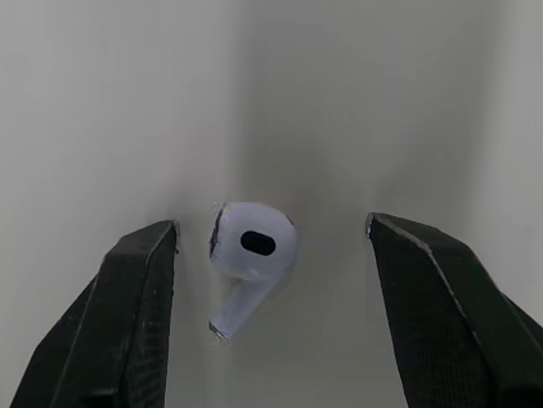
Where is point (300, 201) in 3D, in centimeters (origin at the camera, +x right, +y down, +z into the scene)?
(0.6, -0.1, 10.1)

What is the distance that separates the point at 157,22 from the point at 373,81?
42 millimetres

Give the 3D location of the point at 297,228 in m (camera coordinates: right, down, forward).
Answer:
(0.005, 0.005, 0.103)

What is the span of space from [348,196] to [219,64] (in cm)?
3.6

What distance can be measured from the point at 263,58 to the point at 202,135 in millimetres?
19

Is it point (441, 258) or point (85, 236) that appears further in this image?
point (85, 236)

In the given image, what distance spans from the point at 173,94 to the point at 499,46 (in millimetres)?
62

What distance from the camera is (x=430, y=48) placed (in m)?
0.094

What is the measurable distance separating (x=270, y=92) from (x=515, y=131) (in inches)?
1.92

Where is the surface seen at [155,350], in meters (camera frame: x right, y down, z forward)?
(-0.018, 0.023, 0.077)

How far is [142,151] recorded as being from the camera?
9.6 cm

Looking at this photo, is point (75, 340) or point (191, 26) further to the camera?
point (191, 26)

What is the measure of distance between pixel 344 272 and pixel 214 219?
0.096 feet

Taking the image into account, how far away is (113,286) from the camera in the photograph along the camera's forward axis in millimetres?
72

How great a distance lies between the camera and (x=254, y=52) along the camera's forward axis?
92 millimetres

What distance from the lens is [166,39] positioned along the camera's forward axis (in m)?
0.090

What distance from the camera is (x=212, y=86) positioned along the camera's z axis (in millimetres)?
94

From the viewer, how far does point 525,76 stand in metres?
0.098

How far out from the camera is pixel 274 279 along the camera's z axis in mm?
102

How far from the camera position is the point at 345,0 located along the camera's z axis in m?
0.090

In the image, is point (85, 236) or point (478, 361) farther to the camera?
point (85, 236)
